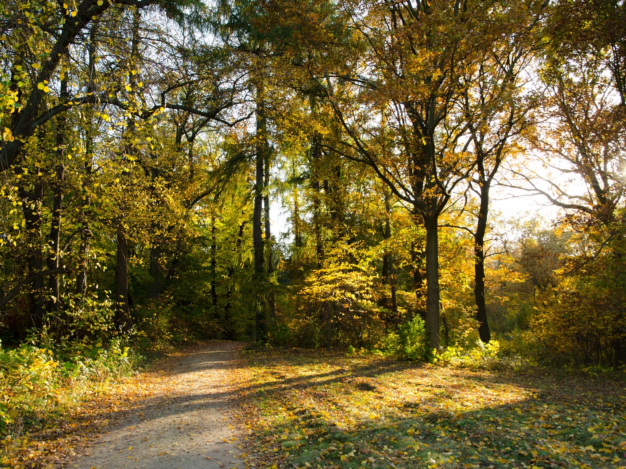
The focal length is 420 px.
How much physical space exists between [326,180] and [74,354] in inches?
516

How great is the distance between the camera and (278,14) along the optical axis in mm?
11899

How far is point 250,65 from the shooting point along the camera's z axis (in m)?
11.4

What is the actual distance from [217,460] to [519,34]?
448 inches

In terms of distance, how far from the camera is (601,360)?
39.7 feet

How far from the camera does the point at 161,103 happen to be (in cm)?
1071

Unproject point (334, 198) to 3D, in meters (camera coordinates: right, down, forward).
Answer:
(0.99, -1.62, 18.87)

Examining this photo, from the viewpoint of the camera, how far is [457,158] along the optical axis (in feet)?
39.7

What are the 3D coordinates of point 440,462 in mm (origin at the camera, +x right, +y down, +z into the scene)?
(1362, 2449, 4479)

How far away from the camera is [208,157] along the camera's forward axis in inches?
734

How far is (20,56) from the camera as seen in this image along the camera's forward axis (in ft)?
17.1

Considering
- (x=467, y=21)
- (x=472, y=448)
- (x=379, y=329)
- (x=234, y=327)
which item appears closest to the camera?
(x=472, y=448)

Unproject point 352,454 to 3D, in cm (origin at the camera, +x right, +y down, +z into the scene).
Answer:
(45, 254, 480)

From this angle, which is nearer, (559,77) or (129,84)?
(129,84)

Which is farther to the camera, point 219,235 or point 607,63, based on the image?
point 219,235

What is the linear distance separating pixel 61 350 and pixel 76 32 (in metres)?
7.03

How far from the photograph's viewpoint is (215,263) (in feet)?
88.0

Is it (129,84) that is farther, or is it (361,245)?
(361,245)

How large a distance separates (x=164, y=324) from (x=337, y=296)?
7.67 meters

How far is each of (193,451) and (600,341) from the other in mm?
12232

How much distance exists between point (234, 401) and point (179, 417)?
4.32 feet

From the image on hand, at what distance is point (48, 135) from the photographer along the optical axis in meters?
9.74

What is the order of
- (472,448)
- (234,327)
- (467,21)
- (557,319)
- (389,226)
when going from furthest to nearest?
(234,327) > (389,226) > (557,319) > (467,21) > (472,448)
